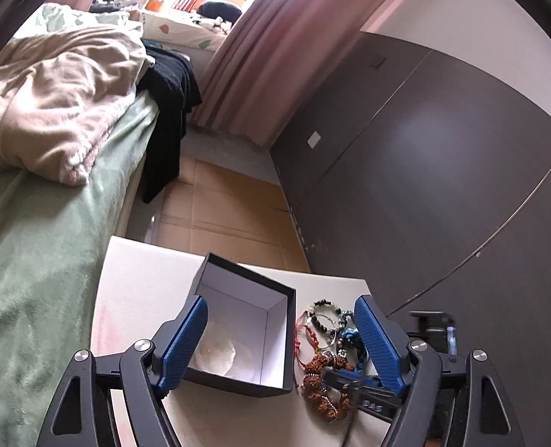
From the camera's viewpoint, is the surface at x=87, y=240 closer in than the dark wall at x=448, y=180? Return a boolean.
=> True
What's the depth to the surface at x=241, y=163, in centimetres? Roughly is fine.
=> 144 cm
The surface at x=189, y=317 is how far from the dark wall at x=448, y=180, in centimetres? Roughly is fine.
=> 84 cm
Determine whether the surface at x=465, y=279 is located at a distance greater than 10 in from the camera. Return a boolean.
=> True
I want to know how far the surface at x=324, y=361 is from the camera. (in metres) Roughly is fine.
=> 0.25 m
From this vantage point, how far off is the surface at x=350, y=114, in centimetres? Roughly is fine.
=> 110 cm
